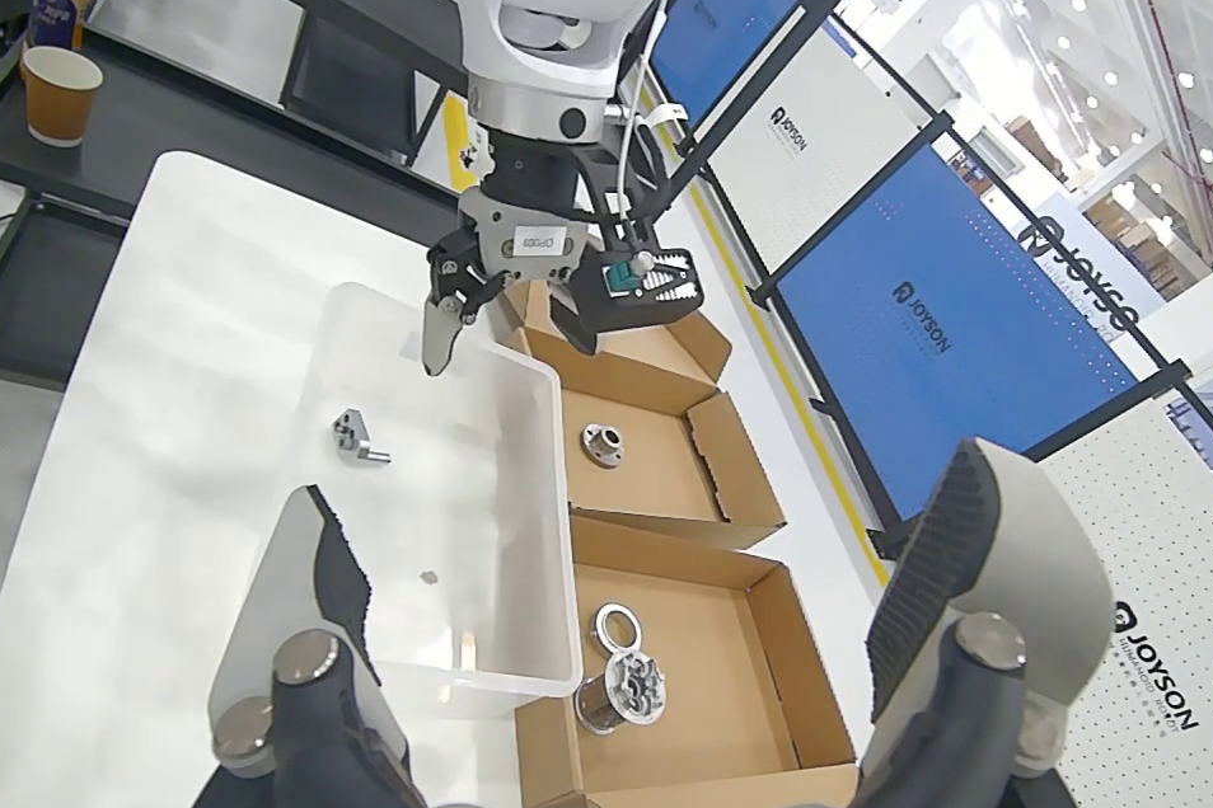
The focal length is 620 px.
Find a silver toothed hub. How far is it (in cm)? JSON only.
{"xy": [627, 690], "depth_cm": 45.7}
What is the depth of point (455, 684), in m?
0.361
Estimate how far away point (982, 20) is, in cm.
521.7
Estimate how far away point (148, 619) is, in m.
0.332
